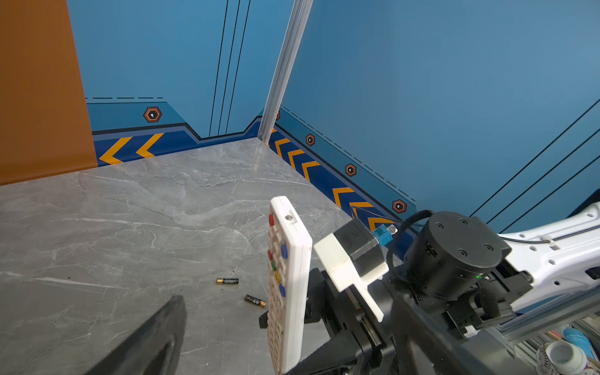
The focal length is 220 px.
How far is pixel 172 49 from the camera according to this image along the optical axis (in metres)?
0.52

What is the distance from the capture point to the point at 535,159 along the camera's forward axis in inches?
20.57

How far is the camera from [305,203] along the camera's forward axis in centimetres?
72.8

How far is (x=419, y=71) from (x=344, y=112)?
0.772 ft

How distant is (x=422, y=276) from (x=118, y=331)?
1.407 ft

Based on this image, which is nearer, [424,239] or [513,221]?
[424,239]

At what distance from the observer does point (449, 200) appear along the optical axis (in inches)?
25.47

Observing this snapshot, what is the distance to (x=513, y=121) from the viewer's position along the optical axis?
1.722 feet

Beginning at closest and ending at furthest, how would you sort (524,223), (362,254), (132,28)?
(362,254) → (132,28) → (524,223)

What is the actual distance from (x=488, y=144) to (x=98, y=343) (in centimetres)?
86.6

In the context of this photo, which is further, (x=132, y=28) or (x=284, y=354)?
(x=132, y=28)

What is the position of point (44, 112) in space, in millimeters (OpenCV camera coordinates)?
(-511, -141, 404)

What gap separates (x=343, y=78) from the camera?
0.72 metres

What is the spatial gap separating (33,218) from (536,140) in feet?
3.45

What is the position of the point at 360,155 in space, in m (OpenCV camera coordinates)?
(0.209, -0.106, 0.760)

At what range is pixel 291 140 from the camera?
0.91 metres

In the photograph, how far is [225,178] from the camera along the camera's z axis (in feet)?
2.17

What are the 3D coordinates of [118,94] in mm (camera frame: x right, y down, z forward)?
(-428, -205, 484)

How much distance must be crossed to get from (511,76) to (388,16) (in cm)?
32.8

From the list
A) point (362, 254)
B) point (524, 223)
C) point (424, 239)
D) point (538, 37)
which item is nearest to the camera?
point (362, 254)

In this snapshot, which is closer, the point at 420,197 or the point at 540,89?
the point at 540,89

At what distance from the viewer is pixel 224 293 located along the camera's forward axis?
424 mm

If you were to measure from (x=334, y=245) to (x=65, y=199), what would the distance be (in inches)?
22.55
